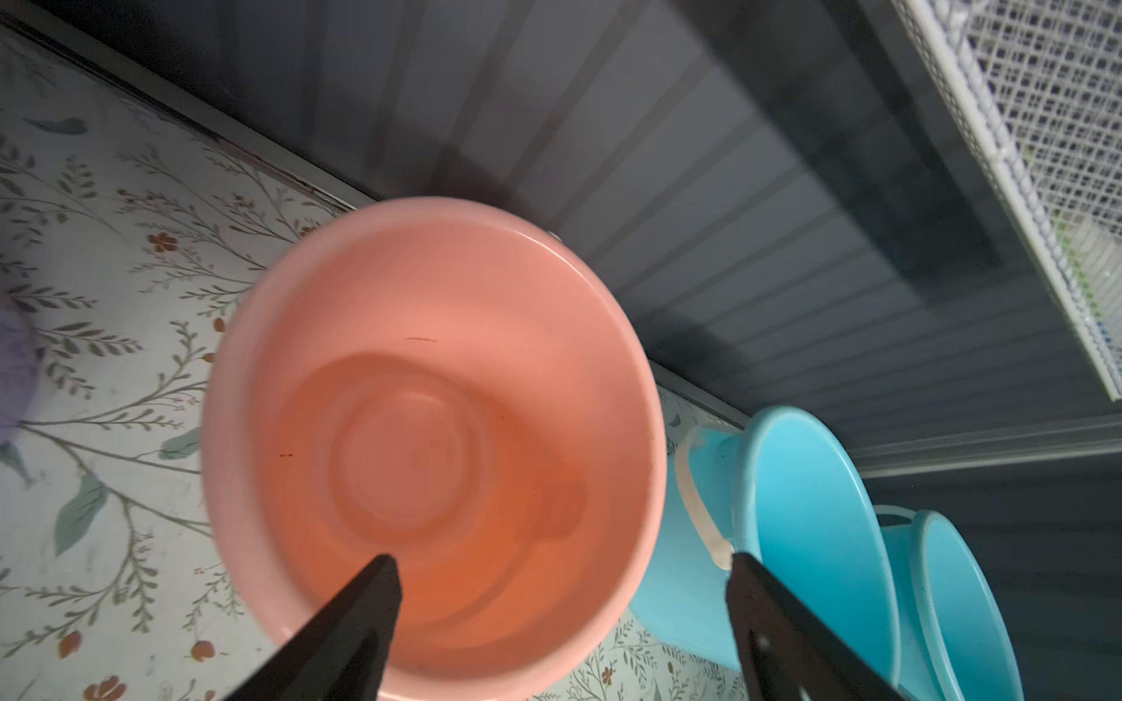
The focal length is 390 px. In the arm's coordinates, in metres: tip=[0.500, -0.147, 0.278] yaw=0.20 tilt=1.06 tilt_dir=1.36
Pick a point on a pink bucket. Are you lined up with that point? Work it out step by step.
Pink bucket: at (423, 292)
Going straight down, the gripper lands at: (353, 562)
Gap right in the picture ~ -0.010 m, after correcting for the viewing angle (in raw pixels, the point is right of the landing spot)
Gap up in the picture ~ 0.148 m
Picture right, in the arm's axes = (cos(yaw), sin(yaw)) = (cos(0.20), sin(0.20)) = (0.980, 0.199)
Picture up, in the arm's axes = (-sin(yaw), cos(yaw)) = (-0.199, 0.980)
Move = gap right * picture right + gap up * picture up = -0.010 * (0.980, 0.199) + 0.148 * (-0.199, 0.980) = (-0.039, 0.143) m
New position = tip + move = (0.500, -0.147) + (-0.039, 0.143) = (0.461, -0.004) m
Length of the move = sqrt((-0.039)**2 + 0.143**2) = 0.148 m
Lined up (within 0.02 m)? 0.148 >= 0.02, so no
